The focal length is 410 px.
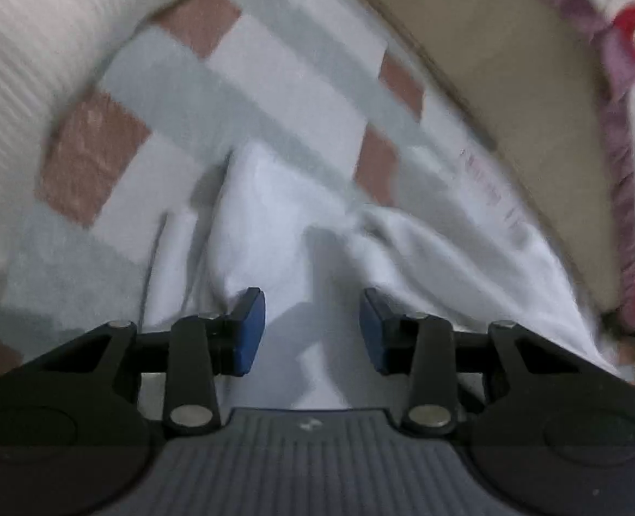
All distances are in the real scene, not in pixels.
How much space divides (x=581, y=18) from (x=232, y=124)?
404 millimetres

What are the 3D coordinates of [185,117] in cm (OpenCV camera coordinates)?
(-7.7, -8.0, 21.8)

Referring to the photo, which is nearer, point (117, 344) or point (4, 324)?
point (117, 344)

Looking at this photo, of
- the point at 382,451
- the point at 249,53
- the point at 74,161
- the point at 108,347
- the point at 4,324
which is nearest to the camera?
the point at 382,451

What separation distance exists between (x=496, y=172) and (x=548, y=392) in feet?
1.772

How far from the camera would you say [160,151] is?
204 mm

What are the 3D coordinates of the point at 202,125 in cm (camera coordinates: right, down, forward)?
(-6.9, -7.8, 22.6)

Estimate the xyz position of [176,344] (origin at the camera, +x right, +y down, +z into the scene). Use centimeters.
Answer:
(-3.2, 2.1, 9.0)

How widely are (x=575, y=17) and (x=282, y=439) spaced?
0.497 m

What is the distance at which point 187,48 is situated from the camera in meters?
0.227

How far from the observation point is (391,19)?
429 millimetres

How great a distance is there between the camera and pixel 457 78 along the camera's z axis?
47.3cm

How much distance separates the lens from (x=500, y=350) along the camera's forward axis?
86 millimetres

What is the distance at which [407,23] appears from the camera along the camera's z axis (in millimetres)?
428

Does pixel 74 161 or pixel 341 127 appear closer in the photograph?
pixel 74 161

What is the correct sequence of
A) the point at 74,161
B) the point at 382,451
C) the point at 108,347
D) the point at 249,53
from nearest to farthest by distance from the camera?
1. the point at 382,451
2. the point at 108,347
3. the point at 74,161
4. the point at 249,53

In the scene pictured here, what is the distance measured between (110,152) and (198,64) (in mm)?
90

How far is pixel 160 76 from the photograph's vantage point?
8.28 inches

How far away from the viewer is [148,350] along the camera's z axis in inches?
3.65

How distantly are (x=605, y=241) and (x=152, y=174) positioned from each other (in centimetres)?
76.6

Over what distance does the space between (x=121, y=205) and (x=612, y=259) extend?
0.836m

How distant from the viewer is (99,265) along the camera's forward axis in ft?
0.563

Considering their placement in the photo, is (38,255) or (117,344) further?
(38,255)
